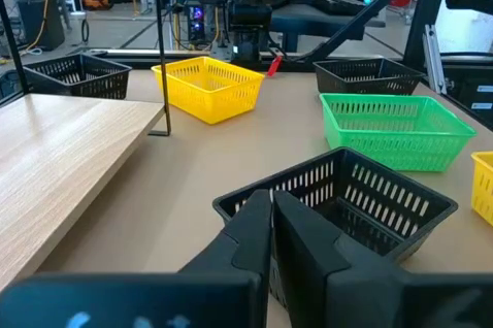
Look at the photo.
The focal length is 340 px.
With the gripper as reference, the mid black basket @ (348, 199) sits to the right.
In the gripper's forward direction, the gap from the tips to the mid black basket @ (348, 199) measures 21.6 centimetres.
